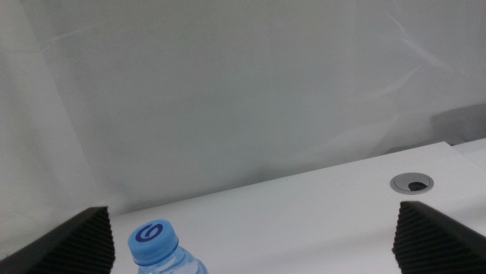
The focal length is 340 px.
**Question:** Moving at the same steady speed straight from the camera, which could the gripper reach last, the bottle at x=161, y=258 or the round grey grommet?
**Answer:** the round grey grommet

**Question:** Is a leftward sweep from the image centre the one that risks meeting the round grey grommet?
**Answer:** no

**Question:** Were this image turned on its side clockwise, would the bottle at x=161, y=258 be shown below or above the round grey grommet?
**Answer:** above

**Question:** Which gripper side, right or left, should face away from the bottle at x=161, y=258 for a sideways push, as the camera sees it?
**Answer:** right

